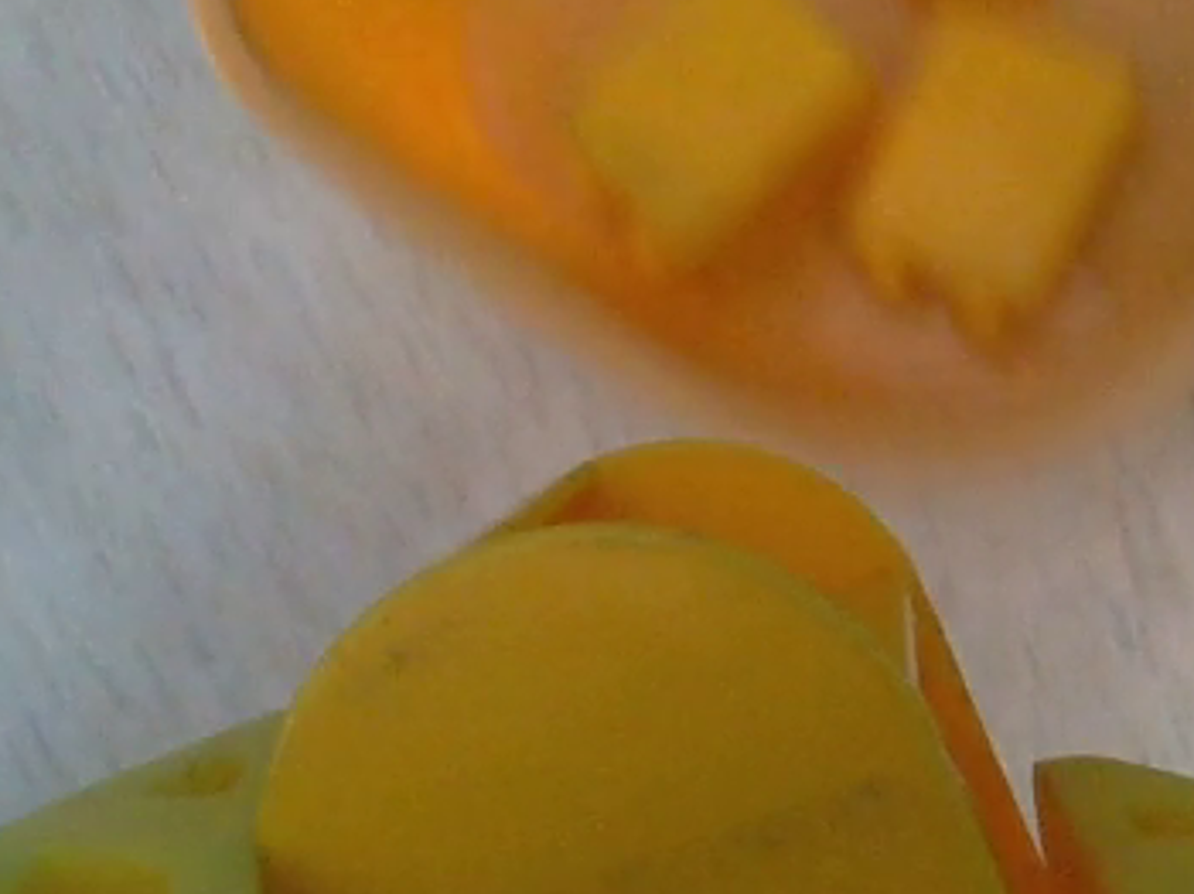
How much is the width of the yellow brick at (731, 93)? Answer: approx. 3.9 cm
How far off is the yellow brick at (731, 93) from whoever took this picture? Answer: approx. 19.2 cm
